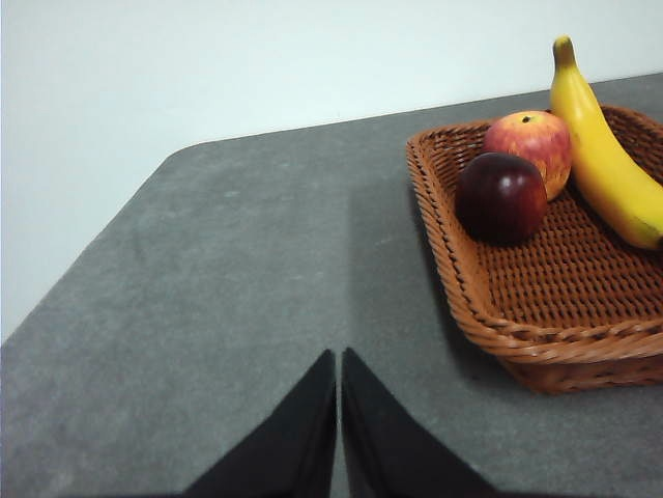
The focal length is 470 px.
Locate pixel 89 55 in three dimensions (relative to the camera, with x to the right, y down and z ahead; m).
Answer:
(-0.348, -0.270, 0.658)

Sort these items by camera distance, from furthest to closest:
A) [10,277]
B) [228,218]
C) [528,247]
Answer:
[10,277], [228,218], [528,247]

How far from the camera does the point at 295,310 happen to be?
346mm

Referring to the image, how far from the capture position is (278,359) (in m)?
0.306

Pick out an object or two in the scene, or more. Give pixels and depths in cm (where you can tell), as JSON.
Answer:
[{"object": "banana", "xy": [602, 144], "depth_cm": 36.2}, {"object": "basket", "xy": [487, 310]}, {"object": "red apple", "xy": [528, 144], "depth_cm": 35.6}, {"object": "dark red-purple round fruit", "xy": [502, 197], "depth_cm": 32.2}]

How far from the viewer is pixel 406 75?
678 mm

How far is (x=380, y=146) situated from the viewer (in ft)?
1.985

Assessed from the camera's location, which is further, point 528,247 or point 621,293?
point 528,247

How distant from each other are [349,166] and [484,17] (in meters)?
0.291

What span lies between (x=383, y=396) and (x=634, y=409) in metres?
0.204

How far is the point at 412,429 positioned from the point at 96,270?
43.5 centimetres

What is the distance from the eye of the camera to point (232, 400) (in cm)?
28.2

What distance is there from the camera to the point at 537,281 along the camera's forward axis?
0.314 m

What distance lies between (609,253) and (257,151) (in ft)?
1.575

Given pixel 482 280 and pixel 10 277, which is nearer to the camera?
pixel 482 280

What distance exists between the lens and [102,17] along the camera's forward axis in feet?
2.086

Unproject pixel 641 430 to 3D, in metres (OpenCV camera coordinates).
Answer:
(0.145, 0.086, 0.226)

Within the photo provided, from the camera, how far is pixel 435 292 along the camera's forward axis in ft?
1.105
